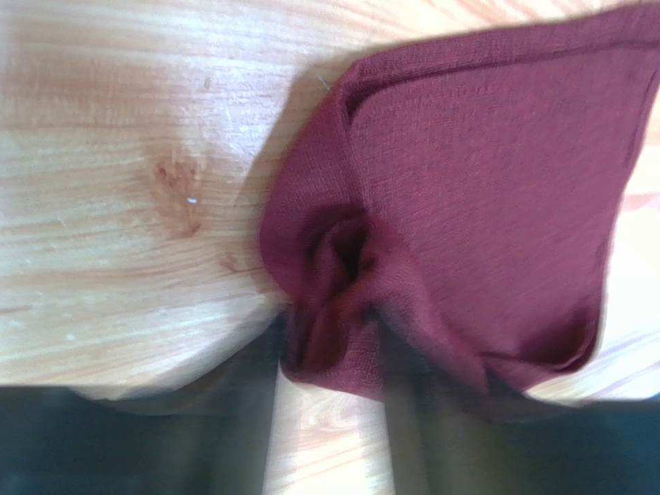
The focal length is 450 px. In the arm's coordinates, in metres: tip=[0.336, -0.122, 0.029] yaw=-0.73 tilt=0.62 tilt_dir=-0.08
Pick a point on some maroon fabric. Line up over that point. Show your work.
Maroon fabric: pixel (450, 183)
Spot straight below the gripper: (323, 301)
Gap right in the picture ≈ 0.065 m
Gap up in the picture ≈ 0.026 m
Picture right, in the arm's axes = (cos(yaw), sin(yaw)) = (cos(-0.73), sin(-0.73)) = (0.745, -0.667)
Picture up, in the arm's axes = (-sin(yaw), cos(yaw)) = (0.667, 0.745)
Move = gap right * picture right + gap up * picture up = 0.065 * (0.745, -0.667) + 0.026 * (0.667, 0.745) = (0.066, -0.024) m
Goal = tip + move = (0.336, -0.122) + (0.066, -0.024) = (0.402, -0.146) m
Length of the move = sqrt(0.066^2 + (-0.024)^2) = 0.070 m
Lined up before the move (within 0.02 m)? 0.070 >= 0.02, so no
